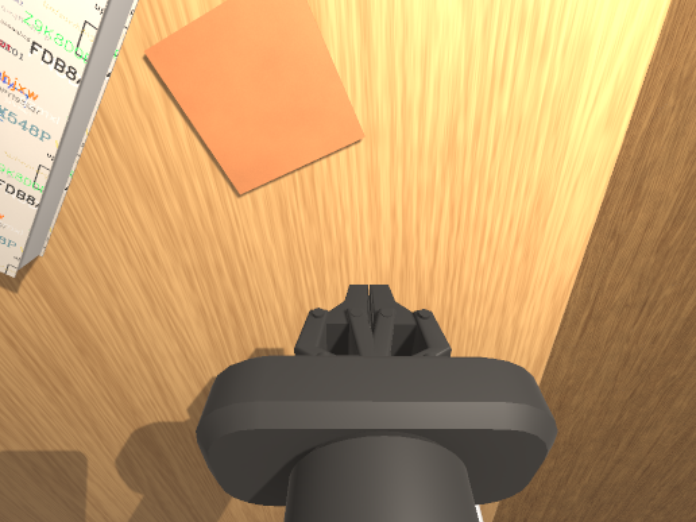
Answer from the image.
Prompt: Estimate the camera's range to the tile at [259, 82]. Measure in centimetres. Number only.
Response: 20.3

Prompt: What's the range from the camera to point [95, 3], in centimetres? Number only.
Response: 16.6

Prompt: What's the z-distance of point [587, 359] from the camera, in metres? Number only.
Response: 1.198

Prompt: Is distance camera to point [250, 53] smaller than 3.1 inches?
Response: No.

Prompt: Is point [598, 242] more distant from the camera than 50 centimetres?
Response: Yes.

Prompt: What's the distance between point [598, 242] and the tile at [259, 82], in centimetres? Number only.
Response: 103.6

